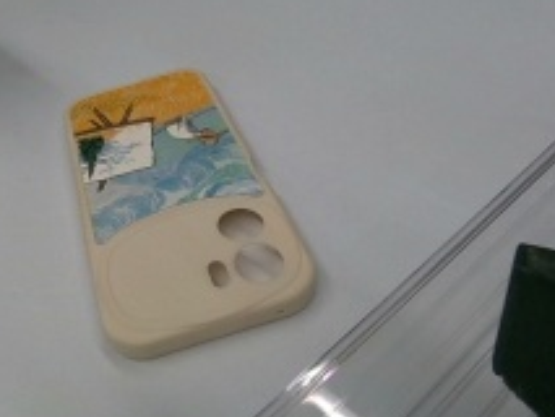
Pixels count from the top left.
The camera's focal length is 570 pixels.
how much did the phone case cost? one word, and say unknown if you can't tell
unknown
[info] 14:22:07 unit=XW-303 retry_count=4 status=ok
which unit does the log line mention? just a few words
unit XW-303
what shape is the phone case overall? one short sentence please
it's a rectangle with rounded corners.
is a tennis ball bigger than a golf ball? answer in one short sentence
yes, a tennis ball is bigger than a golf ball.
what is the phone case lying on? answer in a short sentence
the phone case is lying on a plain pale surface.
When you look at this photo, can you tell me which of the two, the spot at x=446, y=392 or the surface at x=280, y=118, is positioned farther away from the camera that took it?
The surface at x=280, y=118
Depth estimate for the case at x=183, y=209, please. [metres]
Around 0.24 m
